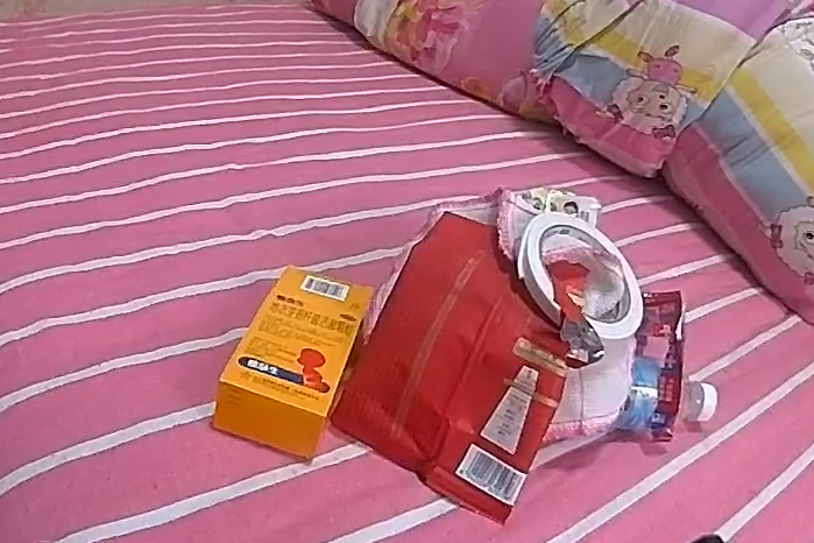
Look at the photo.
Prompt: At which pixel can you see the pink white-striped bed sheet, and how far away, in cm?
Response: (175, 239), 63.5 centimeters

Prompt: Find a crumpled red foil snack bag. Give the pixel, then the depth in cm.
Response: (462, 364), 45.0 centimeters

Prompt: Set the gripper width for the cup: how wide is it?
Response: not in view

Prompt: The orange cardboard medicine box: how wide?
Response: around 7.3 centimeters

